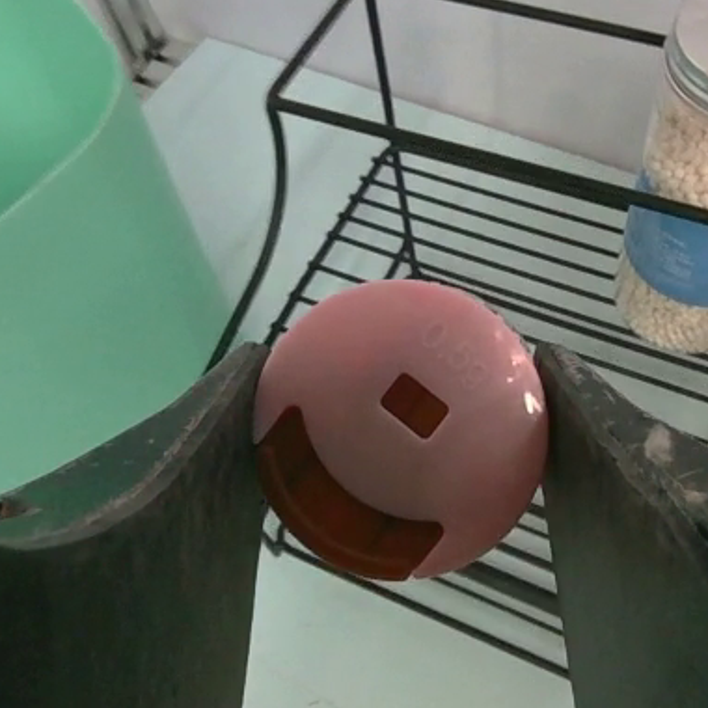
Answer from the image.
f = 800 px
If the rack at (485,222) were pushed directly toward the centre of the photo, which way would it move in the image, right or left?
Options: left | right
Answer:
left
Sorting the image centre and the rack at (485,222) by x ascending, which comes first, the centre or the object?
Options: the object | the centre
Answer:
the centre
